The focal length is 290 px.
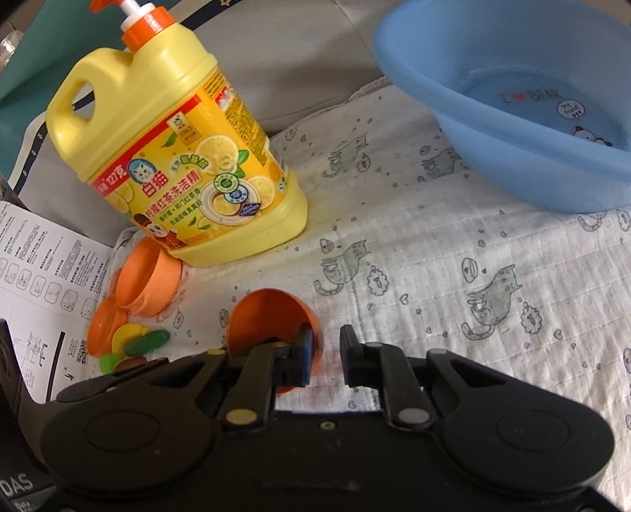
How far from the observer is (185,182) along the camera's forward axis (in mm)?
185

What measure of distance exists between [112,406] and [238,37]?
34.4 cm

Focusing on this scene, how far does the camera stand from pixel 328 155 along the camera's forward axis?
0.26m

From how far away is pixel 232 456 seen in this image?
1.73 inches

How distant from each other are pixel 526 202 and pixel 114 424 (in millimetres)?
238

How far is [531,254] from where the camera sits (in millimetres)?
156

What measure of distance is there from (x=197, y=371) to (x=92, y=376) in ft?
1.28

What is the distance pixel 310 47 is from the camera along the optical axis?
245 mm

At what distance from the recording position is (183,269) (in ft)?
0.97

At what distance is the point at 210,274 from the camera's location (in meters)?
0.27

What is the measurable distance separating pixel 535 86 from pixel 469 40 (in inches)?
3.28

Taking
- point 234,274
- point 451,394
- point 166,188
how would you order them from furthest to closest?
point 234,274 > point 166,188 > point 451,394

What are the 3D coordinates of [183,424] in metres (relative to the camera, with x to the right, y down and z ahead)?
(-0.030, 0.035, 0.049)

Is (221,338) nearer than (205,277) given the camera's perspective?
Yes

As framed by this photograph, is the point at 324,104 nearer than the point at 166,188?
No

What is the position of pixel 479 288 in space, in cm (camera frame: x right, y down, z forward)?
(9.4, 1.7, 16.4)

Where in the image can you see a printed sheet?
(35, 284)

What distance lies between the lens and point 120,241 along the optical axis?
40.6 centimetres
